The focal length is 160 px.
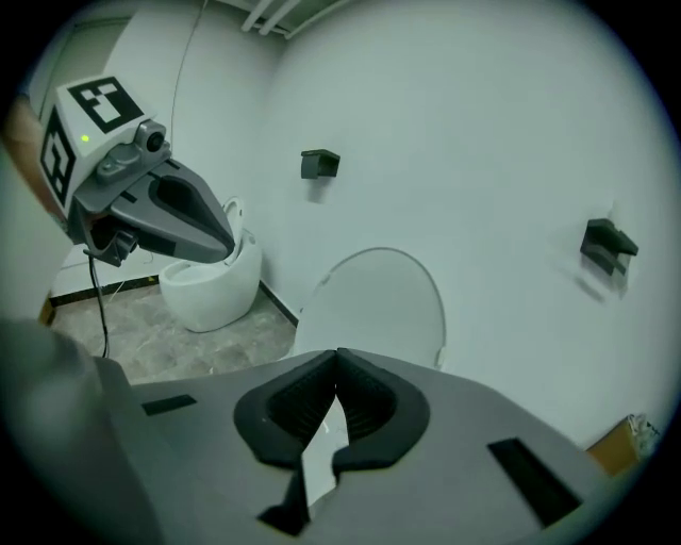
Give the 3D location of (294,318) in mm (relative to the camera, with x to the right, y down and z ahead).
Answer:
(-330, 342, 1096)

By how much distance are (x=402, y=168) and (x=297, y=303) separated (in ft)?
3.10

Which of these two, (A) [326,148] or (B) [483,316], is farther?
(A) [326,148]

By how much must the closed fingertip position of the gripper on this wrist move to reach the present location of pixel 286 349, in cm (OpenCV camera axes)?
(-33.0, 44.1, 81.6)

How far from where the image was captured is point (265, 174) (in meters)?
1.06

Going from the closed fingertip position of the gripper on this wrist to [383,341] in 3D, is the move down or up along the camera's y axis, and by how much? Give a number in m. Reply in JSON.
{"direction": "down", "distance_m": 0.099}

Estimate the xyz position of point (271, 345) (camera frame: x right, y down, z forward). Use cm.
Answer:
(-43.3, 47.1, 91.8)

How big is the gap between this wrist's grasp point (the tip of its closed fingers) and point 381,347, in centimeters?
26.5

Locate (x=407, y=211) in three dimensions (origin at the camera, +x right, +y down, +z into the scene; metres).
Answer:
(0.230, -0.206, 0.517)

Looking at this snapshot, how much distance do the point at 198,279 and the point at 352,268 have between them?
82.6 centimetres

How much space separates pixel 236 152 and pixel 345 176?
4.019 ft

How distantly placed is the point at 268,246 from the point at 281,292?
1.186 feet

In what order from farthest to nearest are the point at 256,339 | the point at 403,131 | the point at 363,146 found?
the point at 256,339 → the point at 363,146 → the point at 403,131

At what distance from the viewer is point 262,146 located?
3.466ft

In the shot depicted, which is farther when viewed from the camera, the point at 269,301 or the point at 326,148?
the point at 269,301

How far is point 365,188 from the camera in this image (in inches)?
23.68

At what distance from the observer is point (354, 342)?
0.37 meters

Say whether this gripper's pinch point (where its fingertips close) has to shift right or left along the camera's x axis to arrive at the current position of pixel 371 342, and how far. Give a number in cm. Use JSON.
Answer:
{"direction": "right", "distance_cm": 7.7}

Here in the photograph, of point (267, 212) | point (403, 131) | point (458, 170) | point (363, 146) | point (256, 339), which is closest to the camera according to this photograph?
point (458, 170)

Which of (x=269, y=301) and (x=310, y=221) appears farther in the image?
(x=269, y=301)

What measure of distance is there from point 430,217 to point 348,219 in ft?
1.10

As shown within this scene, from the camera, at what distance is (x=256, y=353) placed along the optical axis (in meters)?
0.83

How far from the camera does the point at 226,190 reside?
1.20 meters

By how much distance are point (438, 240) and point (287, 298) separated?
99.2cm

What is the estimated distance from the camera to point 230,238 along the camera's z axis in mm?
130

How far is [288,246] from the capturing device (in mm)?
990

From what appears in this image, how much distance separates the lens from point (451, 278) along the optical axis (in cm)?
45.7
